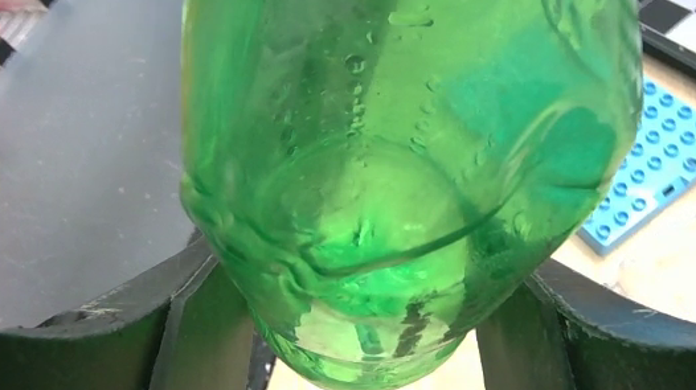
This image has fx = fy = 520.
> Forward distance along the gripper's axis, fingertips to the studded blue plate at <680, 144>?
around 15.9 cm
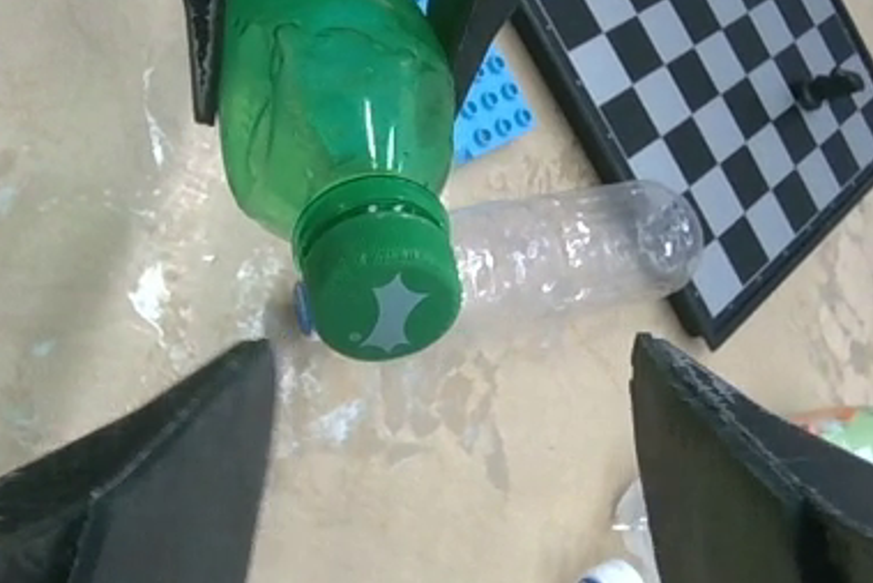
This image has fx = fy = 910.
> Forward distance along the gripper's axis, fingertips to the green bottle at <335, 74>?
around 7.1 cm
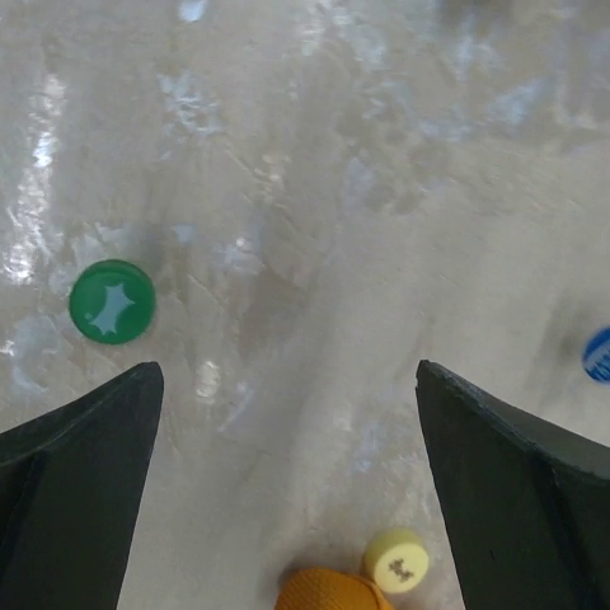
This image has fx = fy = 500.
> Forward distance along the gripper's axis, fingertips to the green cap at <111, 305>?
around 3.2 cm
